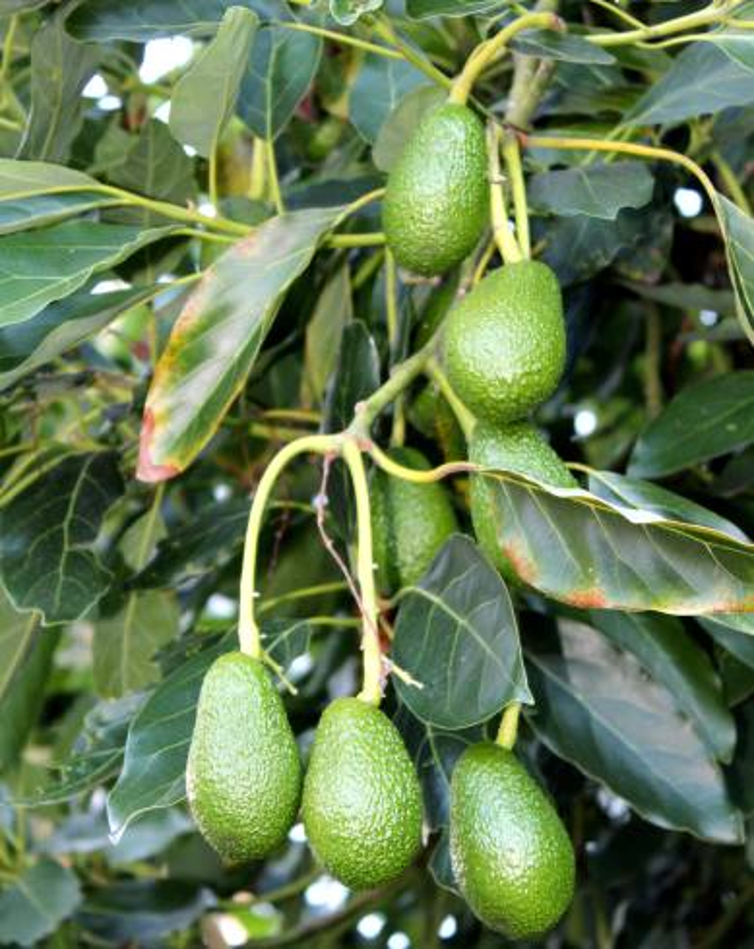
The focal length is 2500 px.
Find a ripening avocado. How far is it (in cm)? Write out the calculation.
Position in the image: (243, 762)
Edges: (237, 653), (247, 858)
Apparent size = sqrt((247 - 237)^2 + (858 - 653)^2) = 205 px
Actual size: about 9.0 cm
Depth = focal length * actual size / apparent size = 2500 * 9.0 / 205 = 109.8 cm
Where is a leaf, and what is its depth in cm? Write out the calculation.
Position in the image: (223, 337)
Edges: (140, 477), (299, 212)
Apparent size = sqrt((299 - 140)^2 + (477 - 212)^2) = 309 px
Actual size: about 15.3 cm
Depth = focal length * actual size / apparent size = 2500 * 15.3 / 309 = 123.8 cm
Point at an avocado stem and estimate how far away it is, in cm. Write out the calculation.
Position in the image: (495, 53)
Edges: (448, 97), (553, 14)
Apparent size = sqrt((553 - 448)^2 + (97 - 14)^2) = 134 px
Actual size: about 6.8 cm
Depth = focal length * actual size / apparent size = 2500 * 6.8 / 134 = 126.9 cm
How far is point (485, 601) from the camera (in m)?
1.188
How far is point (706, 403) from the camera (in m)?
1.500
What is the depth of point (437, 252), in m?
1.227
